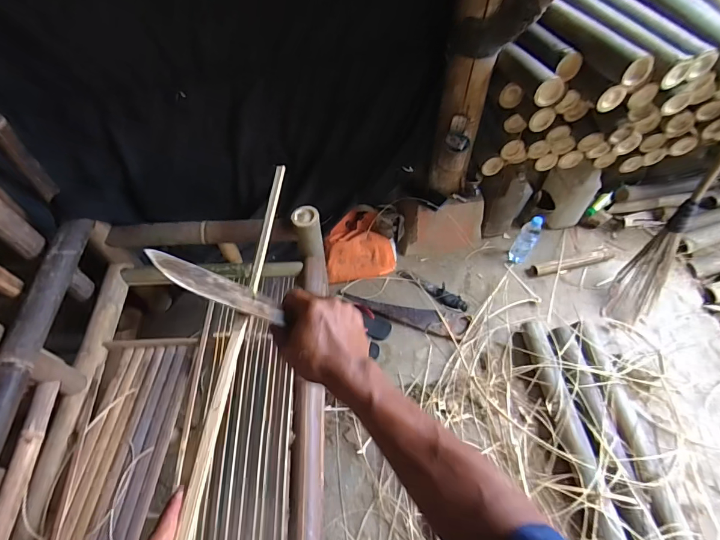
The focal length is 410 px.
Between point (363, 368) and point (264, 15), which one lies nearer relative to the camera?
point (363, 368)

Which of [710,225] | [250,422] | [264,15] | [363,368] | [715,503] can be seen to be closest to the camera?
[363,368]

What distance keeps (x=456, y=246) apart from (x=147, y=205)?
1106mm

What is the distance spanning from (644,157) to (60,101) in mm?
1828

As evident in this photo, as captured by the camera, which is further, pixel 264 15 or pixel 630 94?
pixel 264 15

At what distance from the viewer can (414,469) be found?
1.237 ft

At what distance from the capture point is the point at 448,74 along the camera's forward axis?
108.5 cm

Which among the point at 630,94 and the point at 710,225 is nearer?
the point at 630,94

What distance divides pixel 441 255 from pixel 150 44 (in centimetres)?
119.0

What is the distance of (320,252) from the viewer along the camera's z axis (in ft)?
3.906

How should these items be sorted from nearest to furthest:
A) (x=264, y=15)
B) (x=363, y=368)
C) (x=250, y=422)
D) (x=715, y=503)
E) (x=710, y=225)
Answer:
(x=363, y=368) → (x=250, y=422) → (x=715, y=503) → (x=264, y=15) → (x=710, y=225)

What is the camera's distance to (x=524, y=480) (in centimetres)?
113.1

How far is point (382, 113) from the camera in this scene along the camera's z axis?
1356mm

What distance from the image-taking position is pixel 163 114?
131.8cm

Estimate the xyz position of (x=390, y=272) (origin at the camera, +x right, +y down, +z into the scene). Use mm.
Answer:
(107, 11, 1471)

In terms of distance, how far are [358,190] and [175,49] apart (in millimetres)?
746

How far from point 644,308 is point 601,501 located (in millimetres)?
651

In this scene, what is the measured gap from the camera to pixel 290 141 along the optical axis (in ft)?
4.837

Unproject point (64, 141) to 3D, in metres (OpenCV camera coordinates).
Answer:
(-0.941, -0.407, 1.246)

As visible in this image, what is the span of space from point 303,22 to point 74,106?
2.553 feet

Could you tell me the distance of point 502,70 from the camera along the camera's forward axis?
1.070m

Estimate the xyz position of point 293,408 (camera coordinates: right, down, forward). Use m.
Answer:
(-0.166, 0.341, 0.992)

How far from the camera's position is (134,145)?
4.362 ft
